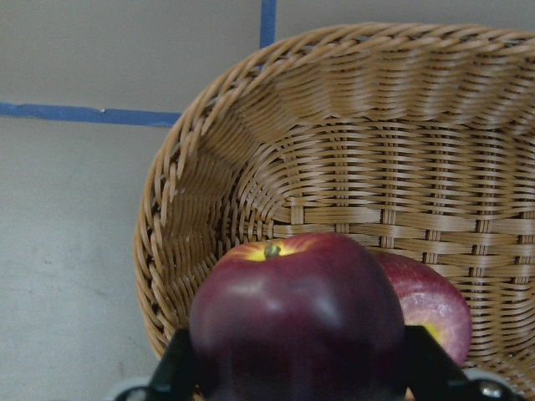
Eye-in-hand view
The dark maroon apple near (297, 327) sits 3.5 centimetres from the gripper's fingertips.
